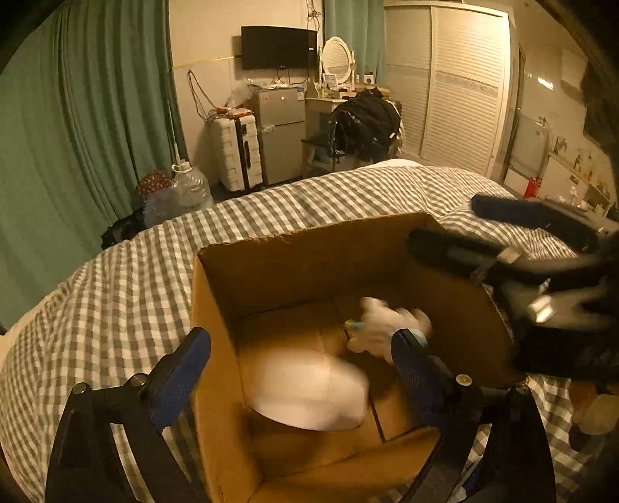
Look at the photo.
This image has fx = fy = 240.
Which has the larger distance to the camera, the small grey fridge located at <281, 132> or the checked bedspread located at <116, 286>?

I'd go with the small grey fridge.

Say how far the plush toy located at <387, 325> is from the spot at <101, 250>. Answer in millimeters.

1896 millimetres or so.

what is distance between the open cardboard box located at <310, 255> and the small grey fridge located at <281, 132>
Answer in millimeters.

Roughly 1756 millimetres.

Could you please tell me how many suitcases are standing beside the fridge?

There is one suitcase standing beside the fridge.

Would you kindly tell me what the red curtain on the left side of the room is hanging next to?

The curtain on the left is actually green rather than red, and it hangs next to a pale wall.

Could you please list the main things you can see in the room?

Cardboard box, checked bedspread, curtains, suitcase, small fridge, black screen, oval mirror, black bag, closet doors, plastic bottle

Can you see whether the white suitcase located at <236, 153> or the plush toy located at <387, 325> is farther from the camera?

The white suitcase lies farther out.

